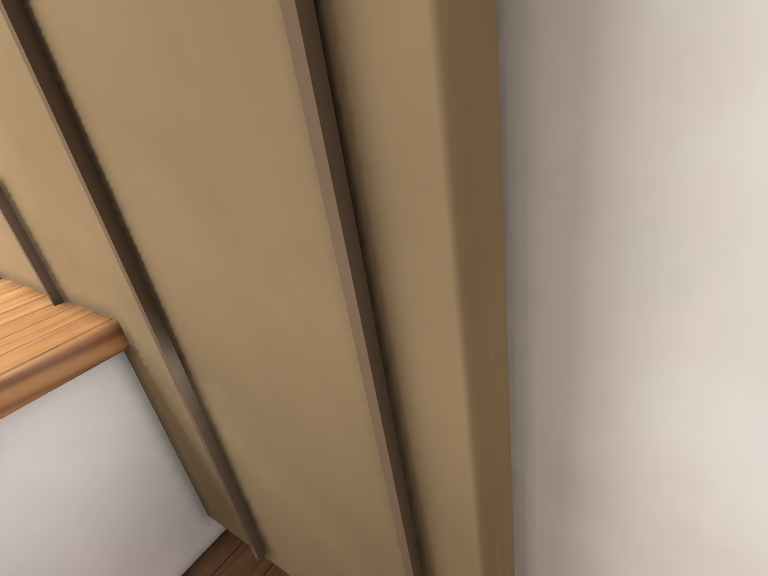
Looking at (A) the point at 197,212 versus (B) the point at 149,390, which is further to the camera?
(B) the point at 149,390

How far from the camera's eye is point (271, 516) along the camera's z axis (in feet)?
2.958

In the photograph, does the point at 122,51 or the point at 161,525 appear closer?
the point at 122,51

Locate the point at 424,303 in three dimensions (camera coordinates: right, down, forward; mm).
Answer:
(38, 14, 392)

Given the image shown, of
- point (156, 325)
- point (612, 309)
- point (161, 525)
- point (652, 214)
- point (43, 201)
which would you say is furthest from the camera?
point (161, 525)

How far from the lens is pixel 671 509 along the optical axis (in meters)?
0.520

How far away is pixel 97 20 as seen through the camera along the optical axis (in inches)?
18.68

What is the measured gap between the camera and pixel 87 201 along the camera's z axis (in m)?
0.706

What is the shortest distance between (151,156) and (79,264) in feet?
1.566

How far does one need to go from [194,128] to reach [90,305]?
68.9 cm

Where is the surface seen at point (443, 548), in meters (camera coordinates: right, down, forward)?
(0.080, 0.350, 0.569)

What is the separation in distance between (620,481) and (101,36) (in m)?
0.826

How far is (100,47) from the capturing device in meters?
0.494

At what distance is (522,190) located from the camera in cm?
44.7

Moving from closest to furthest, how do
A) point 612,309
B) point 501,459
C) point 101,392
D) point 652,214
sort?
1. point 652,214
2. point 612,309
3. point 501,459
4. point 101,392

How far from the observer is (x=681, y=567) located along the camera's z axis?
21.69 inches

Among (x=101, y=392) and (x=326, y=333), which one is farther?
(x=101, y=392)

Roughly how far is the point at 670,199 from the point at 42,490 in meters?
1.173

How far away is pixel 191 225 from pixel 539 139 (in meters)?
0.435

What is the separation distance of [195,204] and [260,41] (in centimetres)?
23.7

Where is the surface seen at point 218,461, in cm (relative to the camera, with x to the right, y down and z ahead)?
(-34.4, 36.1, 88.1)

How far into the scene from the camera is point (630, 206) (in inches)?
15.64

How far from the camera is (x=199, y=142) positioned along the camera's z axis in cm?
47.1
